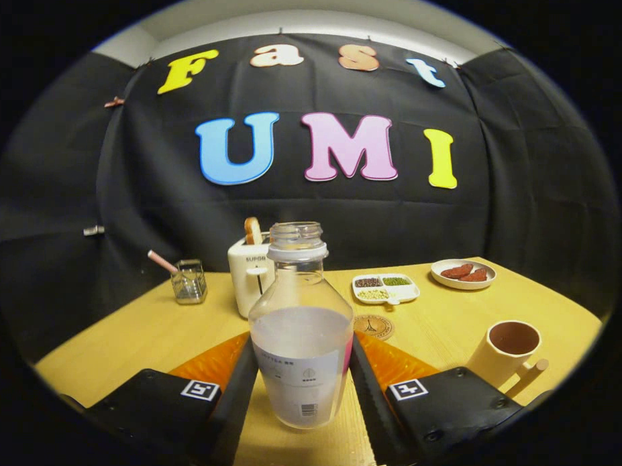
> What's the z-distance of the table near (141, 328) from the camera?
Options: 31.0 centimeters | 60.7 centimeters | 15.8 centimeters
31.0 centimeters
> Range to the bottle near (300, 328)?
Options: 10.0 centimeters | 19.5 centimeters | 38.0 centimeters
10.0 centimeters
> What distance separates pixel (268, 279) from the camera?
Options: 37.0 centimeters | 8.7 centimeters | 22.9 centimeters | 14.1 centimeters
37.0 centimeters
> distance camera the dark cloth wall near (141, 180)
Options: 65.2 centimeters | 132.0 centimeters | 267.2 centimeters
65.2 centimeters
